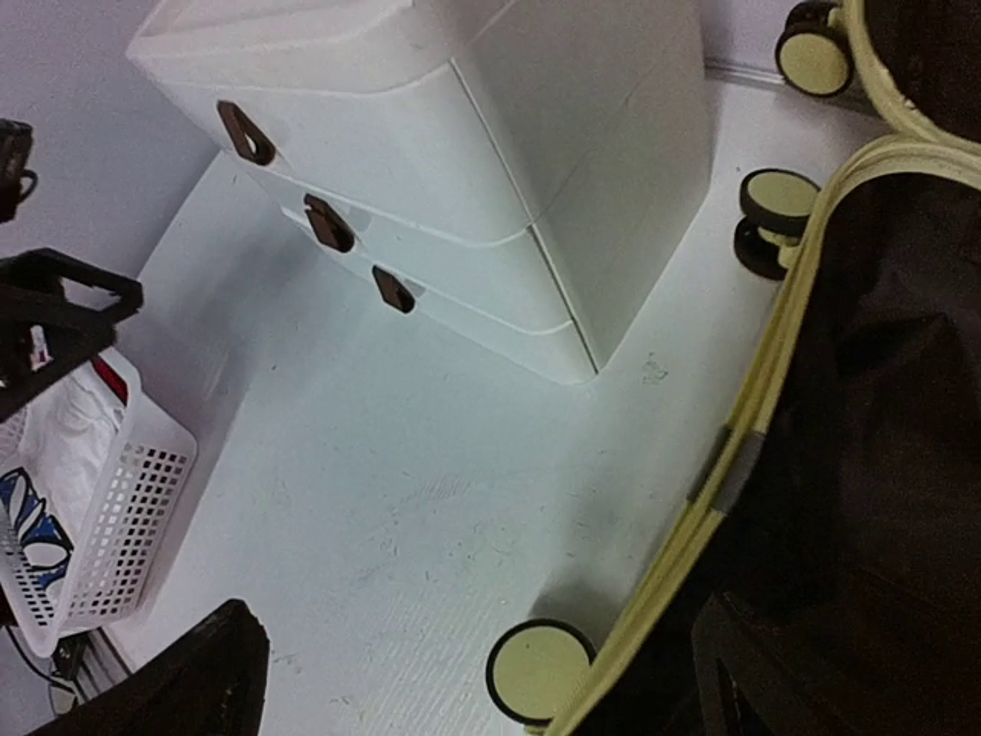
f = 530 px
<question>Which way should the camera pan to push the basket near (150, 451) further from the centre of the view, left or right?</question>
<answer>Right.</answer>
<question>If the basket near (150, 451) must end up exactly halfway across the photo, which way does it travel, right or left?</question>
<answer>Right.</answer>
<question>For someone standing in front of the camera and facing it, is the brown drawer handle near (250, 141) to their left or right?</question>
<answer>Right.</answer>
